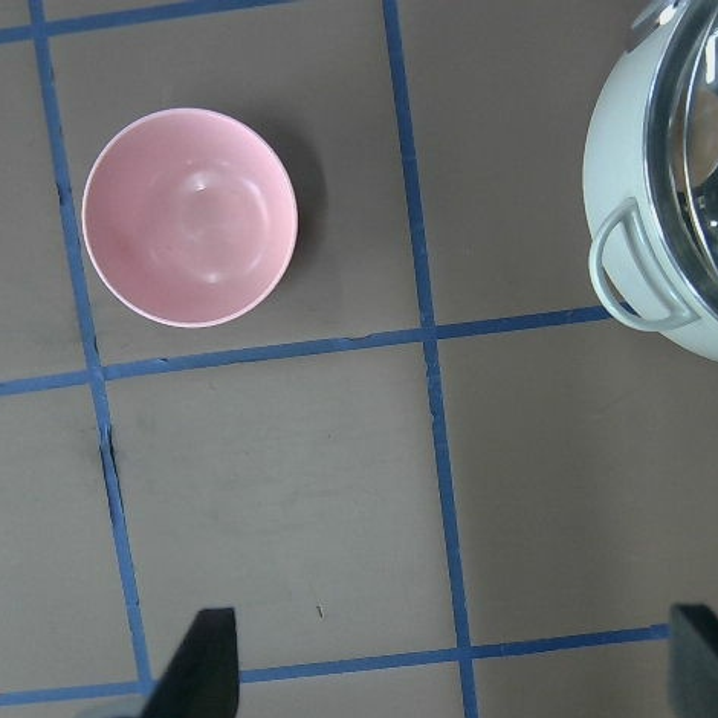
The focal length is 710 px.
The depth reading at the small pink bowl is 485 millimetres.
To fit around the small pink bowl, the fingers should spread 134 millimetres.
